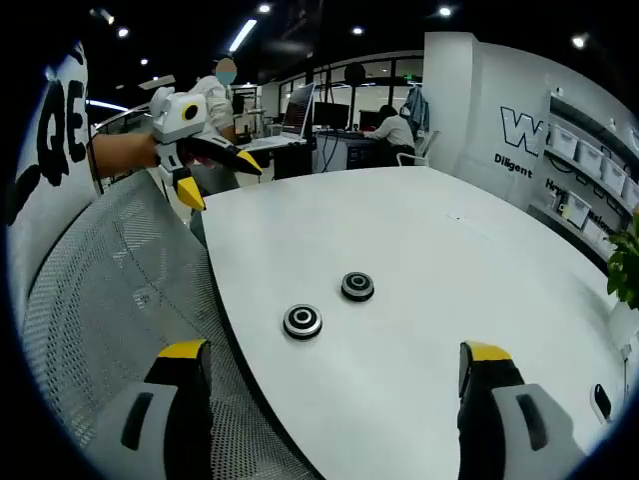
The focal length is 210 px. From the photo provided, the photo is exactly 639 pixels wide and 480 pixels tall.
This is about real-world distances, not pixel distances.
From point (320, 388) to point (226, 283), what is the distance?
7.77 inches

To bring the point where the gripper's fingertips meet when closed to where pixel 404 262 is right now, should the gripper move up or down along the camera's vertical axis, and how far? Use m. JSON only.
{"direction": "up", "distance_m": 0.032}

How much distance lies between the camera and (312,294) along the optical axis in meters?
0.274

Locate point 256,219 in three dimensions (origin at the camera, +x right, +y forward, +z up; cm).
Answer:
(-15.9, 43.9, 5.5)

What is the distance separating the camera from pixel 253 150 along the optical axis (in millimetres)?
676

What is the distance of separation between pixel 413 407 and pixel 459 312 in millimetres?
157

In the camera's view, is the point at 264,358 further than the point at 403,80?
No

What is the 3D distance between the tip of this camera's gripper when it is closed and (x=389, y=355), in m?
0.114

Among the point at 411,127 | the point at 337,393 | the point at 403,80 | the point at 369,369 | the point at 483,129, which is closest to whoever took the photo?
the point at 337,393

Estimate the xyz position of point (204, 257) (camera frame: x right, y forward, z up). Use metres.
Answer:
(-0.221, 0.327, -0.022)

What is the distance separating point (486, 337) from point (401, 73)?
4159 millimetres

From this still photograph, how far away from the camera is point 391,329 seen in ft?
0.757

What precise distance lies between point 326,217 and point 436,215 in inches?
11.88

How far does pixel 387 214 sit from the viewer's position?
1.608 feet

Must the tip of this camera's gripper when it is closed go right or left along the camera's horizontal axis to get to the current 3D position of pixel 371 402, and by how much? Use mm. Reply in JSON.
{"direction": "right", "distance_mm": 37}

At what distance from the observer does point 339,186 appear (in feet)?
2.101

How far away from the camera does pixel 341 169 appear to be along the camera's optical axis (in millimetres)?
2186

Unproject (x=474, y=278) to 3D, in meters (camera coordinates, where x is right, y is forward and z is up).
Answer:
(0.259, 0.308, -0.060)

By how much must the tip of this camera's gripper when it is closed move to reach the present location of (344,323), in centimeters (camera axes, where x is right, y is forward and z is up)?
(1.5, 11.2, -3.1)

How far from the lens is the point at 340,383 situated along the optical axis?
0.175m

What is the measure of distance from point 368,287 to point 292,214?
0.885ft

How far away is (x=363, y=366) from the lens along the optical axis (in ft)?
0.627

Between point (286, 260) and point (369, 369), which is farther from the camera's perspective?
point (286, 260)

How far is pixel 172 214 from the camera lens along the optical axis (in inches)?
10.99

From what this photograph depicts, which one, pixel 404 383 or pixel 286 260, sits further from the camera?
pixel 286 260

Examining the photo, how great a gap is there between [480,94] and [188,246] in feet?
8.281

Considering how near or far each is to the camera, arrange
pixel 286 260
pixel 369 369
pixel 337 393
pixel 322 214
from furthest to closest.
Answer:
pixel 322 214 → pixel 286 260 → pixel 369 369 → pixel 337 393
